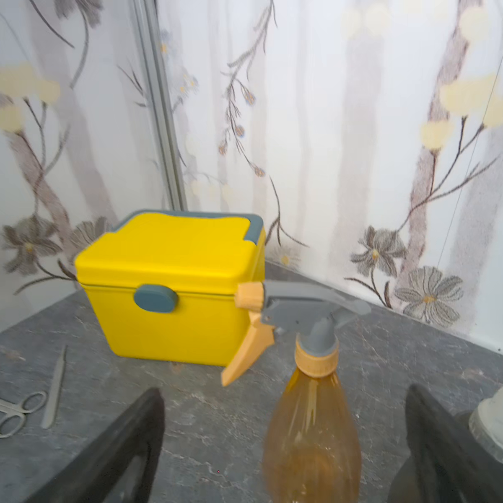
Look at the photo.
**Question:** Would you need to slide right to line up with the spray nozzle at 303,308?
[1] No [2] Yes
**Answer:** 2

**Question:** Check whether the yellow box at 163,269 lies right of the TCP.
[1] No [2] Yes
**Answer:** 1

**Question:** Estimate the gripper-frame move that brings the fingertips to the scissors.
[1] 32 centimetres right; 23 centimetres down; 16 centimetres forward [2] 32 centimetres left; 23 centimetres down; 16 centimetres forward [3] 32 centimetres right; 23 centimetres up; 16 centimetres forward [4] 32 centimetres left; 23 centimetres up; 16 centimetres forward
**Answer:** 2

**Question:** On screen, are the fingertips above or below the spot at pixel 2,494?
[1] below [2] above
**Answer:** 2

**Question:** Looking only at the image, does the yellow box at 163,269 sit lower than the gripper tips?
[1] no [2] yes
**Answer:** 1

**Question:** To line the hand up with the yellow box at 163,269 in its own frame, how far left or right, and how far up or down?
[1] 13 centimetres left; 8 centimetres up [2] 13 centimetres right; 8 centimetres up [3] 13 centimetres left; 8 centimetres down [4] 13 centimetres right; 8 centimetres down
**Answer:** 3

